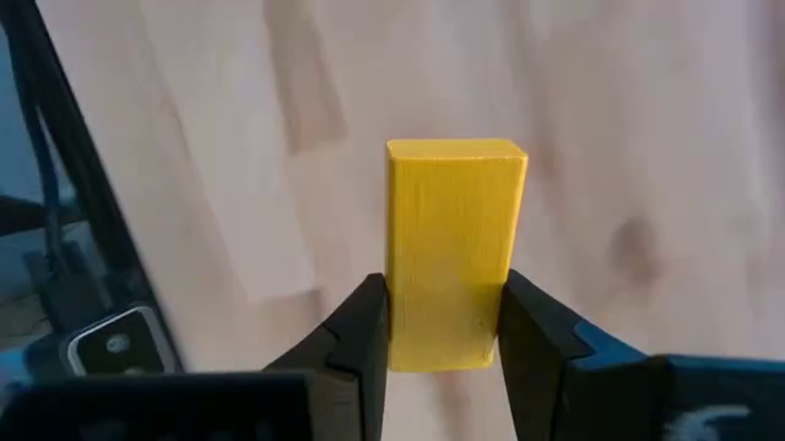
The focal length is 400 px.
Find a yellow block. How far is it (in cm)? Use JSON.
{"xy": [456, 177], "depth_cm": 8.0}
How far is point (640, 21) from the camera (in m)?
0.171
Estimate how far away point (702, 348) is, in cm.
19.6
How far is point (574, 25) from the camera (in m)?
0.174
